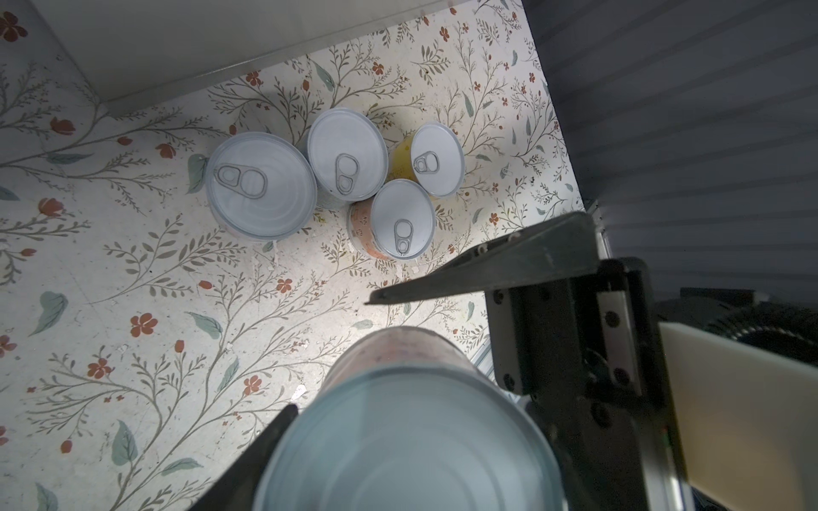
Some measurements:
How wide must the gripper open to fit around the yellow can at pixel <427, 160> in cm?

8 centimetres.

Could you estimate how far the pink-labelled can at pixel <390, 222> is from the camera in cm?

28 centimetres.

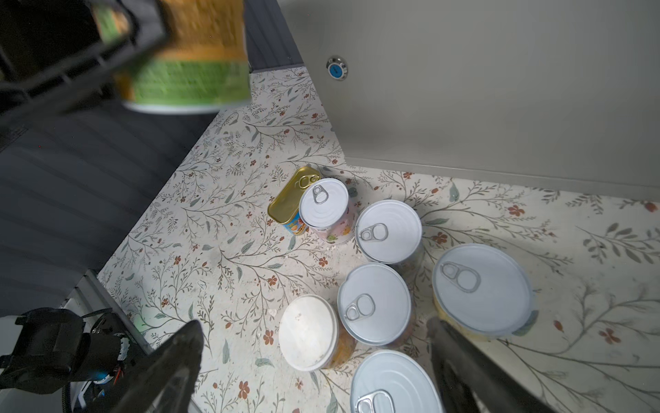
How wide must the gripper open to fit around the white-topped can at pixel <326, 211> in cm?

7 centimetres.

Could you estimate how far the silver-topped can at pixel <388, 227> is from the camera in cm?

27 centimetres.

